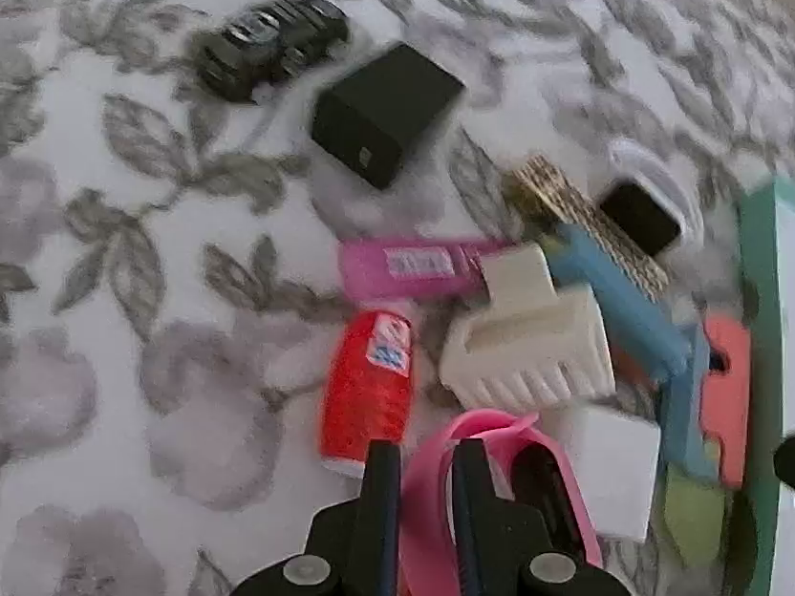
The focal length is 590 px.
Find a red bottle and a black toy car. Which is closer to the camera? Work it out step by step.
Red bottle: at (370, 385), depth ≈ 18.0 cm
Black toy car: at (268, 45), depth ≈ 21.5 cm
Depths: 18.0 < 21.5
Answer: red bottle
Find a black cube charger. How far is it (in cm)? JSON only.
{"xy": [380, 109], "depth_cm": 20.9}
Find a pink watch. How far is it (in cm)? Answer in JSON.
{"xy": [428, 553], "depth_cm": 11.8}
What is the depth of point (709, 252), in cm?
26.5
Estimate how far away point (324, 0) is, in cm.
24.5
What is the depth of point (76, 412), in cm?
16.9
